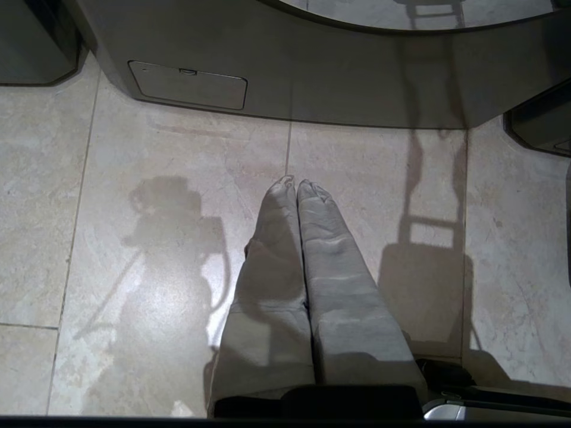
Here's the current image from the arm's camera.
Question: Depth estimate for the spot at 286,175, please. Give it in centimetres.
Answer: 67.4 centimetres.

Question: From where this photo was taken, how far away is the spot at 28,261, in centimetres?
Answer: 59.0 centimetres.

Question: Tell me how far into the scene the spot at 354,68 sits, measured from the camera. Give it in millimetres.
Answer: 494 millimetres.

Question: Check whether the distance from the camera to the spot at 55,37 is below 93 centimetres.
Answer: Yes.

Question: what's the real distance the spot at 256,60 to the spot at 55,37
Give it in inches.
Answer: 11.8 inches.

